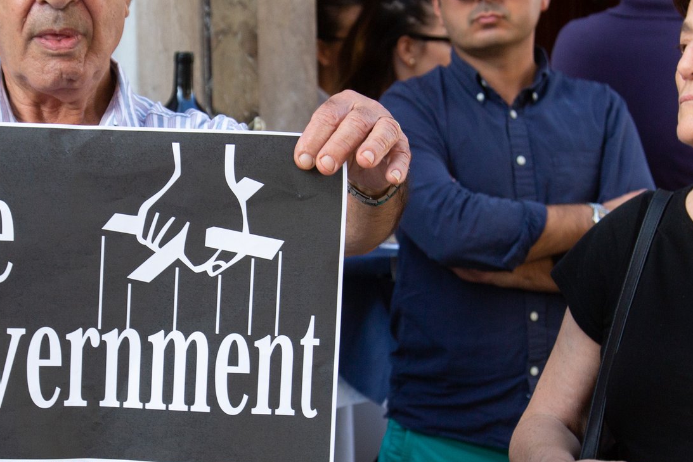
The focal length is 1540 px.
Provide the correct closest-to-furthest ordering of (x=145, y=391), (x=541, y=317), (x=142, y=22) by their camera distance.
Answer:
(x=145, y=391), (x=541, y=317), (x=142, y=22)

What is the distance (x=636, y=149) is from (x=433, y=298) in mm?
607

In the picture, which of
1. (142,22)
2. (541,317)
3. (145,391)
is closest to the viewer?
(145,391)

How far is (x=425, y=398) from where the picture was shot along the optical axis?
11.6 ft

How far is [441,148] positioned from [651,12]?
0.86 m

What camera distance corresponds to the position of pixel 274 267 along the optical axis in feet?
7.19

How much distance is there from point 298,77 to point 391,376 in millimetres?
1105

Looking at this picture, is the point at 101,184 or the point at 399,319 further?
the point at 399,319

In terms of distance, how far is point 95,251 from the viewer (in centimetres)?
218

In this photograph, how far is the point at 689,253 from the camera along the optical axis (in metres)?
2.42

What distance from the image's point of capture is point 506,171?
3.59 metres

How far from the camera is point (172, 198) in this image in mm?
2183

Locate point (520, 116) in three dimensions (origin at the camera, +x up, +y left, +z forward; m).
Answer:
(0.27, -0.41, 3.64)

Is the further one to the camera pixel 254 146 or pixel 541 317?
pixel 541 317

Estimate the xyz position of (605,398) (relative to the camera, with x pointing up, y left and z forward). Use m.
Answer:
(-0.26, -0.41, 2.40)

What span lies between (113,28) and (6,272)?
17.4 inches

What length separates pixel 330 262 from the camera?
219 centimetres

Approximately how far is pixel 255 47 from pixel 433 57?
1.07 m

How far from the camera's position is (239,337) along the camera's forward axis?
218 cm

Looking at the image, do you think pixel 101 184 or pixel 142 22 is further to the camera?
pixel 142 22

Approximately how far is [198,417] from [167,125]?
1.80 ft

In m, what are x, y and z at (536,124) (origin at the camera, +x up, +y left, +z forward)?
(0.25, -0.45, 3.64)

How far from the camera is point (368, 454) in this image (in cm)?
440
